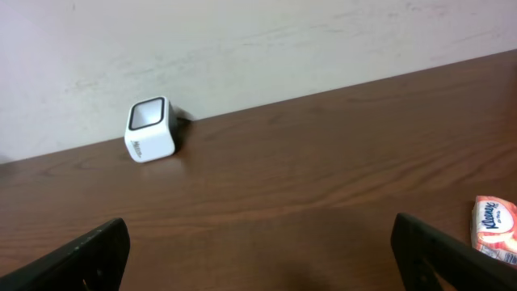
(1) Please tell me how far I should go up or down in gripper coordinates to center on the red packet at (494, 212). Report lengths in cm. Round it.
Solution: down: 8 centimetres
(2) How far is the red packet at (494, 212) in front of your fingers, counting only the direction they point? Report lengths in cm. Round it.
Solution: about 11 centimetres
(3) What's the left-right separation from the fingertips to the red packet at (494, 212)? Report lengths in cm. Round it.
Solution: right: 21 centimetres
